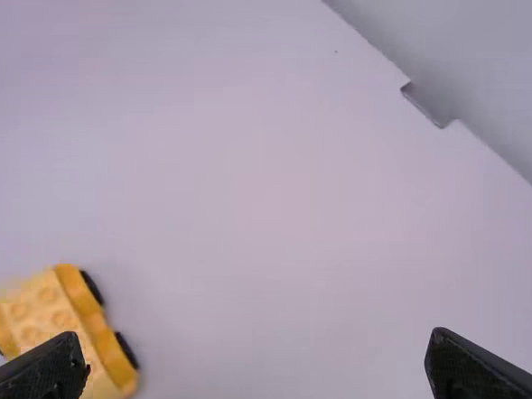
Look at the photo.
Input: What is the current distance between the fingertips and the yellow toy car?
Output: 15.4 cm
